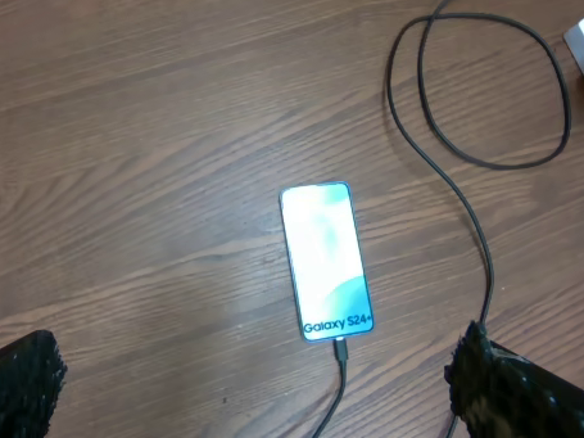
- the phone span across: 7.5 cm
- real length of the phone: 15.7 cm
